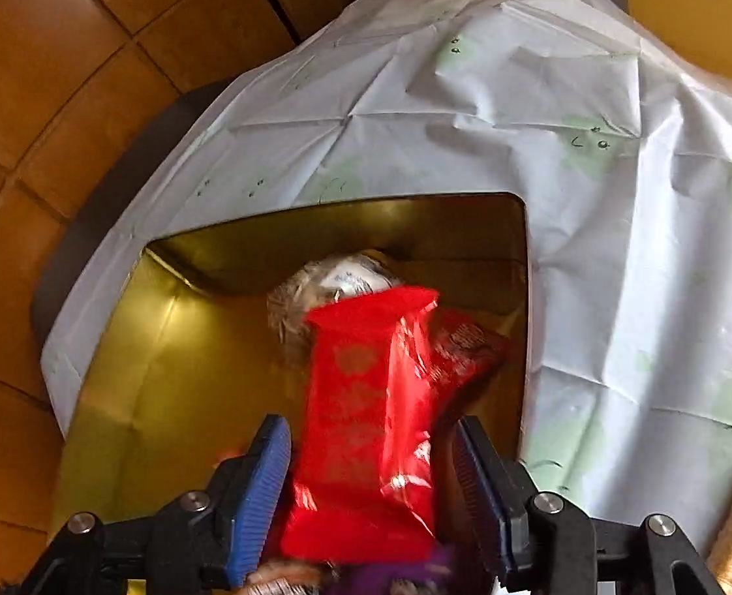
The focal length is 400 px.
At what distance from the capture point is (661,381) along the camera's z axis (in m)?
0.145

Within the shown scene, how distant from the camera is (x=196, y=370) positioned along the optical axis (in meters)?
0.258

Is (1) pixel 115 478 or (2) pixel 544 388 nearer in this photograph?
(2) pixel 544 388

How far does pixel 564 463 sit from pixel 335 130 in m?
0.307

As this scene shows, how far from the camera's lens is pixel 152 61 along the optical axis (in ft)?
2.254

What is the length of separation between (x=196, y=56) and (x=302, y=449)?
0.963 m

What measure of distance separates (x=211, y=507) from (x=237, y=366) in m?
0.178

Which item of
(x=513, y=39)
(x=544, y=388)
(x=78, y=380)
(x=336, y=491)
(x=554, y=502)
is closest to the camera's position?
(x=554, y=502)

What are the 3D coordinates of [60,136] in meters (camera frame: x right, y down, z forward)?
(-0.609, -0.332, 0.581)

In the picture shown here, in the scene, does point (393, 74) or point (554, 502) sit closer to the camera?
point (554, 502)

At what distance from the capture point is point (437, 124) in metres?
0.279

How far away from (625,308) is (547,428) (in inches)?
2.73

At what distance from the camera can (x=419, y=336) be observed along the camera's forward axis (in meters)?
0.158

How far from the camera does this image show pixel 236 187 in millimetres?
360

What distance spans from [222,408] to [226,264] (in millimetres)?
106

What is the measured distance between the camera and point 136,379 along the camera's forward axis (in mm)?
271

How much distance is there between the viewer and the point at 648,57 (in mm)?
253

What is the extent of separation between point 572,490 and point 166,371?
0.896 ft

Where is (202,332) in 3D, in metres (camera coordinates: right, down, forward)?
(-0.118, 0.024, 0.274)

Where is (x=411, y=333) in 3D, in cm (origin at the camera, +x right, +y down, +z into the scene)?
(1.8, 1.4, 15.7)

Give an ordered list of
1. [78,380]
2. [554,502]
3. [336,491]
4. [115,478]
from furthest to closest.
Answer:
[78,380] > [115,478] > [336,491] > [554,502]

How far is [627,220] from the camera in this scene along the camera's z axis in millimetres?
179

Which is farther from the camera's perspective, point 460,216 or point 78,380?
point 78,380
